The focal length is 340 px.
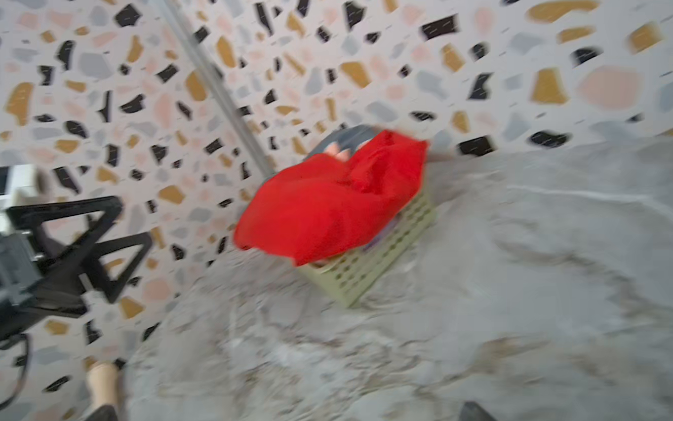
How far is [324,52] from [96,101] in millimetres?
467

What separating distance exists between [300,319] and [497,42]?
45.3 centimetres

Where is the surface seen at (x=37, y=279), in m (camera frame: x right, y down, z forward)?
(-0.216, 0.047, 0.216)

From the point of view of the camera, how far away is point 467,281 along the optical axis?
0.421 meters

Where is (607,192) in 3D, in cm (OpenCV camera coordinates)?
(30.1, -1.8, 43.6)

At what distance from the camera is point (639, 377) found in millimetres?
290

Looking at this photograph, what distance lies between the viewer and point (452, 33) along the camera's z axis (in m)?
0.531

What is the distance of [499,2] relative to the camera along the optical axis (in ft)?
1.589

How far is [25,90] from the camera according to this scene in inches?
21.99

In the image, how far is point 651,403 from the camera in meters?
0.275

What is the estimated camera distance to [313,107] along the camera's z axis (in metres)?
0.739

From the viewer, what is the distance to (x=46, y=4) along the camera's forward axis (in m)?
0.582

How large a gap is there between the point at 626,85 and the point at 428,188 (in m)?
0.255

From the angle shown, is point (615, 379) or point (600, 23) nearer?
point (615, 379)

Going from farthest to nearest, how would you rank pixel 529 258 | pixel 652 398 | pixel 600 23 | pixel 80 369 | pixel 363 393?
pixel 80 369 → pixel 600 23 → pixel 529 258 → pixel 363 393 → pixel 652 398

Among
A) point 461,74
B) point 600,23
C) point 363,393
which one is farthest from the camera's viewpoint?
point 461,74

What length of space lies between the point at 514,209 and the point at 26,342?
759mm

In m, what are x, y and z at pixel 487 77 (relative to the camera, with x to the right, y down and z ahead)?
(0.215, -0.180, 0.547)

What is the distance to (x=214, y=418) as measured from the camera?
418 millimetres

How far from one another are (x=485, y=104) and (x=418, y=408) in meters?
0.432

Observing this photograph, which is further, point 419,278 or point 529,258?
point 419,278

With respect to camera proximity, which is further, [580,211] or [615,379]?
[580,211]

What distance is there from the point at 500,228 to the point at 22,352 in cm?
81.6
